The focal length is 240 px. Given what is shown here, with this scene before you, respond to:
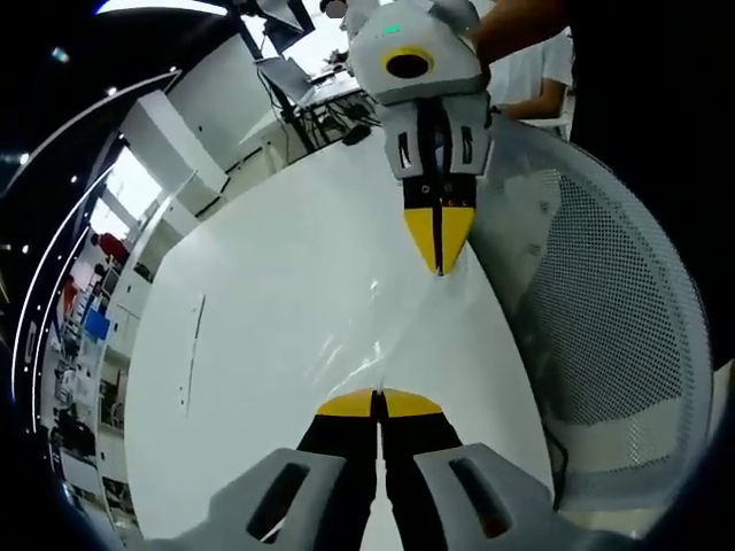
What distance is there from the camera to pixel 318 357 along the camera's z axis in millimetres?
307

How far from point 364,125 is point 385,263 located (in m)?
0.545

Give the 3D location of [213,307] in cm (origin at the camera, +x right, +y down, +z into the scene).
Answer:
(-36.5, 7.1, 46.3)

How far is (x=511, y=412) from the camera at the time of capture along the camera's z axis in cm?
19.0

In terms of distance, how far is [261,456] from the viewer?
9.68 inches

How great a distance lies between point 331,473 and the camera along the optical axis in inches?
1.87

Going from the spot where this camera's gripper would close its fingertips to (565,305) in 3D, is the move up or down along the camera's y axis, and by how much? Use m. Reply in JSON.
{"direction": "up", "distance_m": 0.020}

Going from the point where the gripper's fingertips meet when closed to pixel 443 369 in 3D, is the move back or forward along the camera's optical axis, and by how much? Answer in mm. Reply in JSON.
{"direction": "forward", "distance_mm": 120}

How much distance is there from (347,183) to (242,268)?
30.5 centimetres

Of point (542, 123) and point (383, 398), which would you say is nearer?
point (383, 398)

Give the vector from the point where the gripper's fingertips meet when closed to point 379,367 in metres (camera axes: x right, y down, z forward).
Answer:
(0.010, 0.058, 0.147)

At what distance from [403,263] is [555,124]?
719 millimetres

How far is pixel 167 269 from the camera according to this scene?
2.504 feet

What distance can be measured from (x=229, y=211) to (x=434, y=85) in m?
0.840

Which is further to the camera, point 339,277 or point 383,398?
point 339,277

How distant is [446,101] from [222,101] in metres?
4.839

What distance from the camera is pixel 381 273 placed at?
345 mm

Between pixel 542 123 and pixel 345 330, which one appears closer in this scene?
pixel 345 330

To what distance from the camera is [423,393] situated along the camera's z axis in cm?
23.8

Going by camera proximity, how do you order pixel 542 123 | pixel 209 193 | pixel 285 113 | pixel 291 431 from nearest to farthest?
pixel 291 431 < pixel 542 123 < pixel 285 113 < pixel 209 193

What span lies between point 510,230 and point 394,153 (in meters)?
0.177

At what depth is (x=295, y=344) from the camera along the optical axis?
1.085 ft

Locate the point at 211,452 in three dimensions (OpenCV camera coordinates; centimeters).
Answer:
(-28.2, 30.9, 26.4)

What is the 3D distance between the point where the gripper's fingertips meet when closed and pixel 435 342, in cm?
16.1

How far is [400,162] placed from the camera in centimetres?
16.4

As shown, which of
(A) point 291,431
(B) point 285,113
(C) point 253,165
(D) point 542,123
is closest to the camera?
(A) point 291,431

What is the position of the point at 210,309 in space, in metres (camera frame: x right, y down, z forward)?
(-0.374, 0.077, 0.464)
